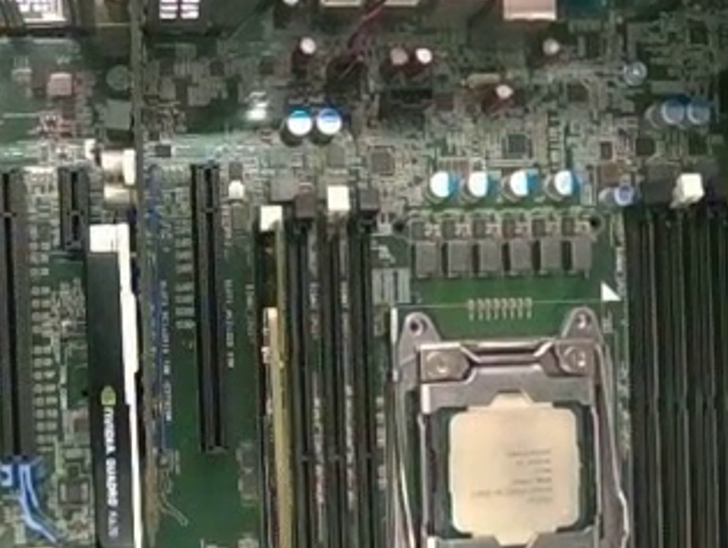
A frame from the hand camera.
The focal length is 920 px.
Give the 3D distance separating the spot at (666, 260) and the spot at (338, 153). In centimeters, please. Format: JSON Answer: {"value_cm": 11.5}
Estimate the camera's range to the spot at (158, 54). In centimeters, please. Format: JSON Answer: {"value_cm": 29.0}
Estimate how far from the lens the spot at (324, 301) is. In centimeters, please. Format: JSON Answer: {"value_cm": 29.3}
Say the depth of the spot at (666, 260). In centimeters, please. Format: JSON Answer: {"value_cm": 31.9}
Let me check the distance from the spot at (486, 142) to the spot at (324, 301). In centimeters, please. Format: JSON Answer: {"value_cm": 7.6}
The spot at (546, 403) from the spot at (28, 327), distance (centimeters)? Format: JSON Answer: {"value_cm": 16.7}
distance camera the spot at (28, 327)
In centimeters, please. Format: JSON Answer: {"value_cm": 27.1}
